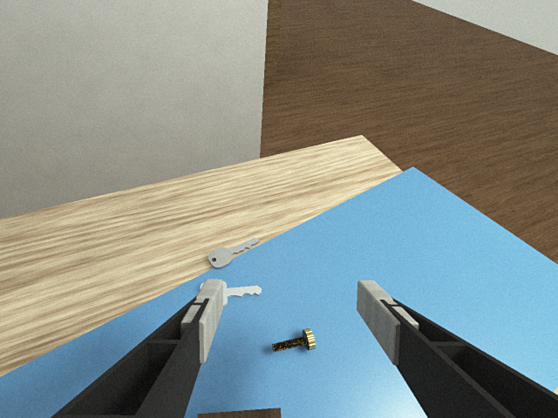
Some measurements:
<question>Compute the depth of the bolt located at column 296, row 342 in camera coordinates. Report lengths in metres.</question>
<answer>roughly 0.207 m</answer>
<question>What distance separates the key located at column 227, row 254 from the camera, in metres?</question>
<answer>roughly 0.257 m</answer>
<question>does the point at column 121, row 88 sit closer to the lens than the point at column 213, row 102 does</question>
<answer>yes</answer>
